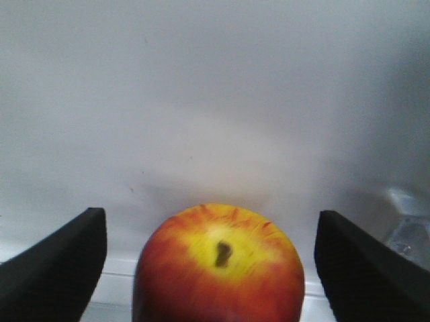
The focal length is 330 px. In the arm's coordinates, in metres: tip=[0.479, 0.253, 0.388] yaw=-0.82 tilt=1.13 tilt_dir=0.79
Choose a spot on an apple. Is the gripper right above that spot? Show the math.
Apple: pixel (219, 268)
Where the gripper would land: (216, 250)
Gap right in the picture ≈ 0.000 m
Gap up in the picture ≈ -0.008 m
Picture right, in the arm's axes = (cos(yaw), sin(yaw)) = (cos(-0.82), sin(-0.82)) = (0.682, -0.731)
Picture up, in the arm's axes = (-sin(yaw), cos(yaw)) = (0.731, 0.682)
Move = gap right × picture right + gap up × picture up = 0.000 × (0.682, -0.731) + (-0.008) × (0.731, 0.682) = (-0.006, -0.005) m
Target = tip + move = (0.479, 0.253) + (-0.006, -0.005) = (0.473, 0.248) m
Length of the move = √((-0.006)² + (-0.005)²) = 0.008 m
Lined up (within 0.02 m)? 0.008 < 0.02, so yes
